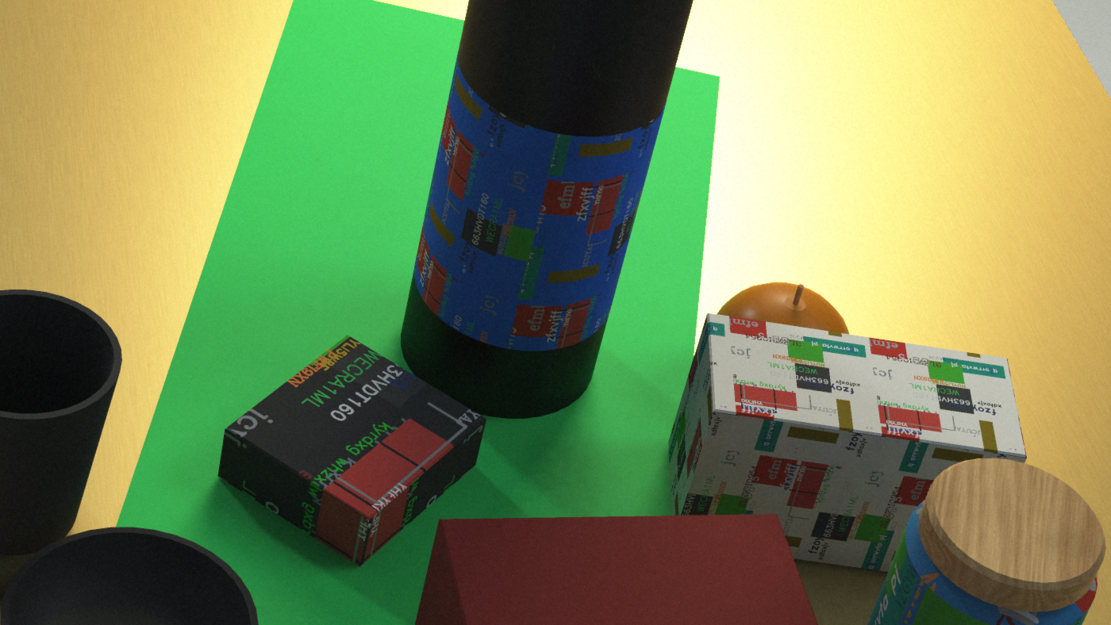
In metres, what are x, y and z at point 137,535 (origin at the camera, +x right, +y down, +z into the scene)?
(-0.162, 0.087, 1.008)

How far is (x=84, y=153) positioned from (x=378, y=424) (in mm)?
240

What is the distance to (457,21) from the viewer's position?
1.358 meters

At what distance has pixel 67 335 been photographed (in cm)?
101.4

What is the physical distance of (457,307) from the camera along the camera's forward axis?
1.101 meters

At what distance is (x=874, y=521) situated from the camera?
3.553 ft

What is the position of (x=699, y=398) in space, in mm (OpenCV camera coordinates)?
(60, 36, 1078)

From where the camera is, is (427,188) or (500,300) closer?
(500,300)

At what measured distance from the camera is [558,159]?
104.0cm

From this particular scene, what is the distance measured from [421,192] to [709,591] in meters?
0.342

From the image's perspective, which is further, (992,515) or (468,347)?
(468,347)

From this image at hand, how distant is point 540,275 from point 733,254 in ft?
0.643

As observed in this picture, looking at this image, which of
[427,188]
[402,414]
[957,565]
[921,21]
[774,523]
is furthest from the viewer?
[921,21]

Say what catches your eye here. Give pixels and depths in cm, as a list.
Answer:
- box (351, 449): 105.6 cm

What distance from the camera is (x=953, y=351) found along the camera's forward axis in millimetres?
1101

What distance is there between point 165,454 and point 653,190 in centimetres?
31.6

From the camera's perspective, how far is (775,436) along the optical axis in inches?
41.43

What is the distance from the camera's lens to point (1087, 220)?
4.367 ft
